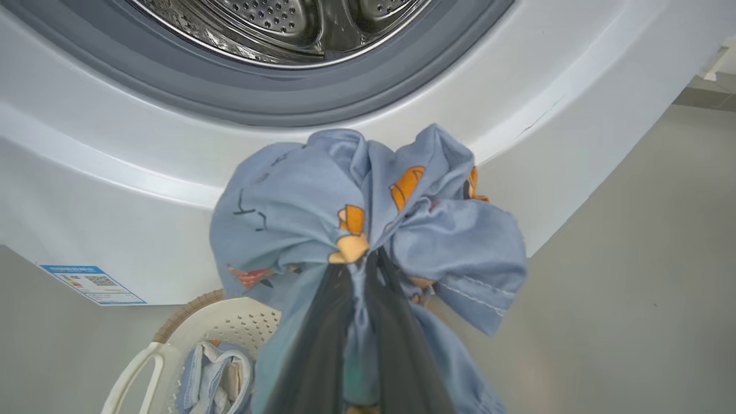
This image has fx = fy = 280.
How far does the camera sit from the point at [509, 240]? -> ~10.3 cm.
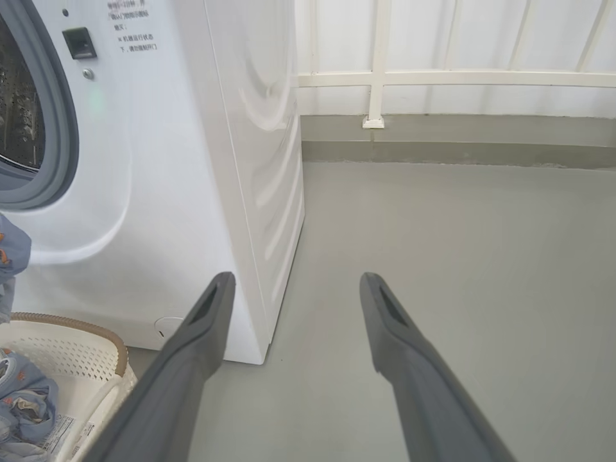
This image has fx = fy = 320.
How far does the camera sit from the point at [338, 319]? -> ~56.9 cm.
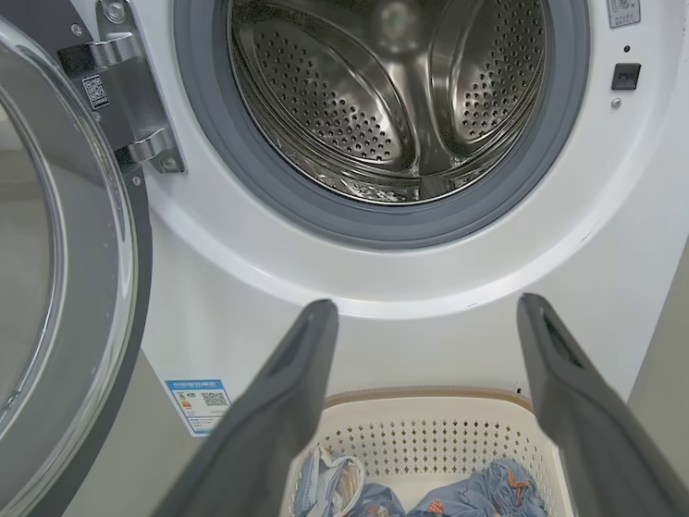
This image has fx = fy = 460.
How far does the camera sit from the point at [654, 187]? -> ~36.6 cm.
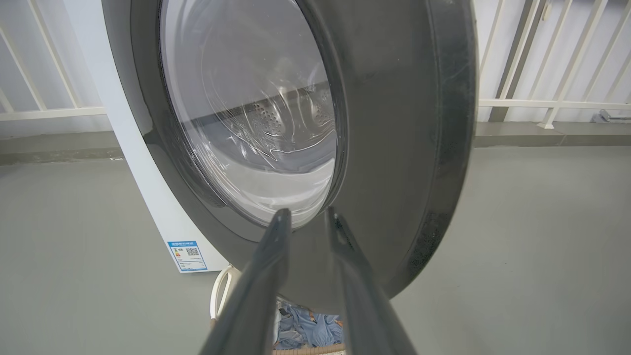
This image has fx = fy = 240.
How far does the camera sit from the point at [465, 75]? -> ~10.2 cm.
